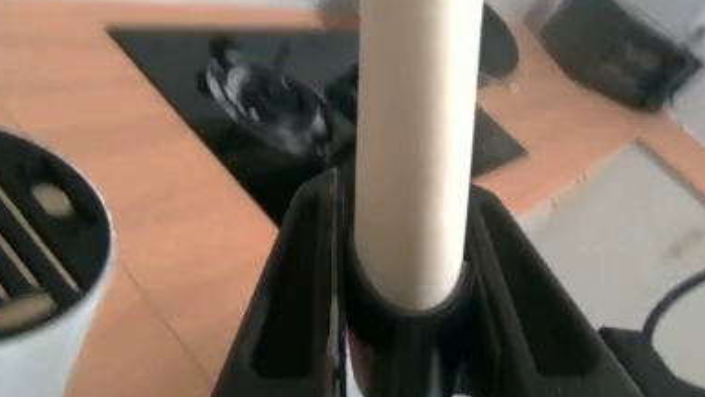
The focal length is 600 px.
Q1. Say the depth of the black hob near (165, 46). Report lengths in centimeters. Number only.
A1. 82.4

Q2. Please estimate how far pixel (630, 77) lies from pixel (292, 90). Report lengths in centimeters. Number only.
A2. 137.8

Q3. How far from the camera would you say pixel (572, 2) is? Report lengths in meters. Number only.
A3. 1.888

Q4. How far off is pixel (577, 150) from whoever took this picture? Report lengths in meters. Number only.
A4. 1.417

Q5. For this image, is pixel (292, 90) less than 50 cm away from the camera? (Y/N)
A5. N.

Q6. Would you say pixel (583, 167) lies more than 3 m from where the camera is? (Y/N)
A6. N.

